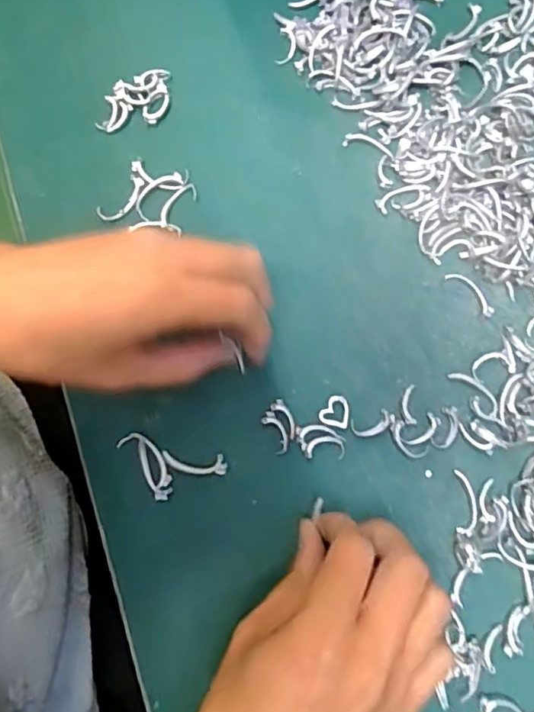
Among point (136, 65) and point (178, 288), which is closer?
point (178, 288)

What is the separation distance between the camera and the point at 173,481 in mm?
294

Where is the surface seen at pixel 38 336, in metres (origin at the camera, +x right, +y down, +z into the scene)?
(-0.086, -0.008, 0.216)

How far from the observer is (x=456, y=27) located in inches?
12.10

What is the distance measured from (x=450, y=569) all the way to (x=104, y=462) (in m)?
0.174

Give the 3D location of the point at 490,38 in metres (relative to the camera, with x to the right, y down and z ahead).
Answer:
(0.130, -0.184, 0.305)

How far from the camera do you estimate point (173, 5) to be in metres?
0.312

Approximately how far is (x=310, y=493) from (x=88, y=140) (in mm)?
225

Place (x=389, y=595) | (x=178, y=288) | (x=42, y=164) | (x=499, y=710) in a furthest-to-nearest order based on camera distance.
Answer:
(x=42, y=164) → (x=499, y=710) → (x=389, y=595) → (x=178, y=288)

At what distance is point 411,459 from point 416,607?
7.2 centimetres

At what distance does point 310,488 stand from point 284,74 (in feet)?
0.747

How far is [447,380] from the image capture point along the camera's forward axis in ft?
0.970

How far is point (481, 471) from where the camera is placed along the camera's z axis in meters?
0.291

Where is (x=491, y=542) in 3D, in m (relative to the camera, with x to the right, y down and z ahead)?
(0.107, 0.086, 0.288)

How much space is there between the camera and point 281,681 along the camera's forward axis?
22.4cm

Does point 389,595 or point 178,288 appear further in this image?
point 389,595

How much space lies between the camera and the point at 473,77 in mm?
305

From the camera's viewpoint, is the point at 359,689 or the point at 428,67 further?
the point at 428,67

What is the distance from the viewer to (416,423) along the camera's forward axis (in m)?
0.294

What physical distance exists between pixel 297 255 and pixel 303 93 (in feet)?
0.319

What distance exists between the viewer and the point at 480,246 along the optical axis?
29.4cm

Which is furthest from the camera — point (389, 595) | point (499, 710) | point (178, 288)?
point (499, 710)

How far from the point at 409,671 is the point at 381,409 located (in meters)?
0.108
